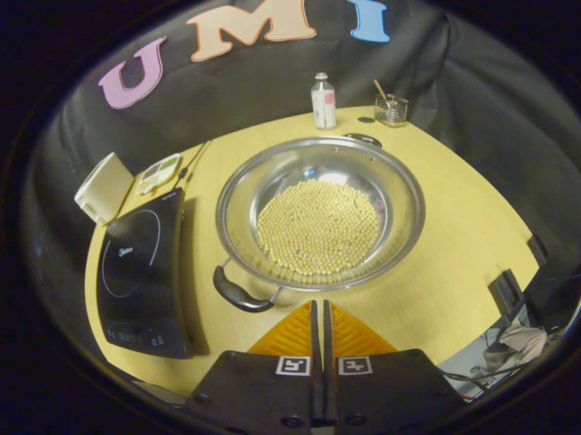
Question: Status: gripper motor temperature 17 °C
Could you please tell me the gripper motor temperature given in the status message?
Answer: The gripper motor temperature is 17 °C.

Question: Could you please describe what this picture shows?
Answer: A gripper faces a light wooden table holding a wide metal pan of small pale round pieces, a black cooktop, a bottle and a few other items, with colourful letters on a dark backdrop behind.

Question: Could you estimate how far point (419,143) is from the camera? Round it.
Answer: 0.39 m.

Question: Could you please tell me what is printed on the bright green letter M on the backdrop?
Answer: The letter M is actually a peach-orange colour, not green, and nothing is clearly printed on it.

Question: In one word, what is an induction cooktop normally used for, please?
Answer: Cooking

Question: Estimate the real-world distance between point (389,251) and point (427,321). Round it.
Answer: 0.12 m.

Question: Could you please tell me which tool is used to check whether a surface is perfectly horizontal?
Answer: A spirit level

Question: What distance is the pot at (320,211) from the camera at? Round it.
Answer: 0.30 m.

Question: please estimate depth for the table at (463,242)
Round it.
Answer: 0.21 m.

